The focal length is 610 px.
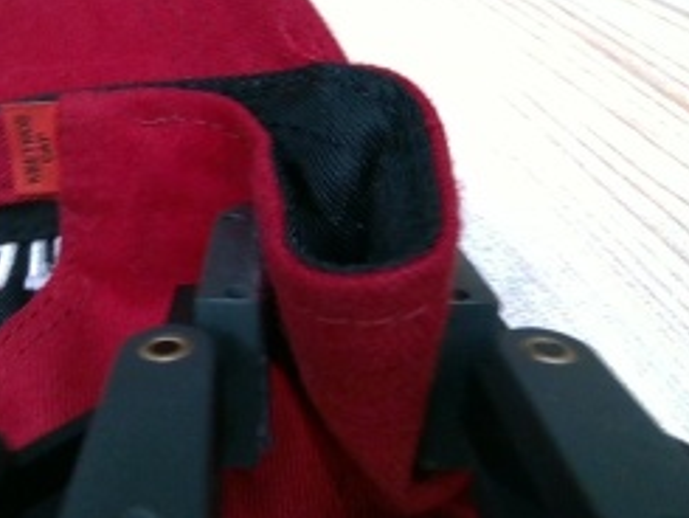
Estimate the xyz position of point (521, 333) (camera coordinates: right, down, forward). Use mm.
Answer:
(22, 9, 79)

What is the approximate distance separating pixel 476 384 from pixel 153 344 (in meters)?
0.040

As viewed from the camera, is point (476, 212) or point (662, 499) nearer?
point (662, 499)

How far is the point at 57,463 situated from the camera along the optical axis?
0.064 metres

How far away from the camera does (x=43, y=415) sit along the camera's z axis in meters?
0.093

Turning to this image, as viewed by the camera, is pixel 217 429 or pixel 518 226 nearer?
pixel 217 429

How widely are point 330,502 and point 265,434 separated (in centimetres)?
1.7

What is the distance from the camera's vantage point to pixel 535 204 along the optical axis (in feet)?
0.455

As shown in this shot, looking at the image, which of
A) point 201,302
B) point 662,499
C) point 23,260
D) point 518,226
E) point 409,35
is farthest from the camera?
point 409,35

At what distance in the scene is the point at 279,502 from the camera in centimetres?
9.0

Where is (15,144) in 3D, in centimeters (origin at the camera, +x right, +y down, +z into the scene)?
(-6.5, -2.2, 11.3)

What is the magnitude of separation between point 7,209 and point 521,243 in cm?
10.8

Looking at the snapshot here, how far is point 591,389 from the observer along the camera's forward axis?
69mm

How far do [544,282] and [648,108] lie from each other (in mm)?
51

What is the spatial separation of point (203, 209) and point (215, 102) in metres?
0.021

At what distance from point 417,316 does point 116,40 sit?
0.409ft

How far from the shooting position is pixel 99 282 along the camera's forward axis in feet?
0.370

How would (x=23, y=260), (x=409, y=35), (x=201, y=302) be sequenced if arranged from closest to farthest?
1. (x=201, y=302)
2. (x=23, y=260)
3. (x=409, y=35)

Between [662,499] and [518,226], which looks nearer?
[662,499]

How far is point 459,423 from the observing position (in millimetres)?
83

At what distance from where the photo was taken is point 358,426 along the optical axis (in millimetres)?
81

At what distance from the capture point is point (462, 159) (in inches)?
5.63

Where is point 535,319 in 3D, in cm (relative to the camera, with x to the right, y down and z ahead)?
(3.8, 1.2, 12.9)
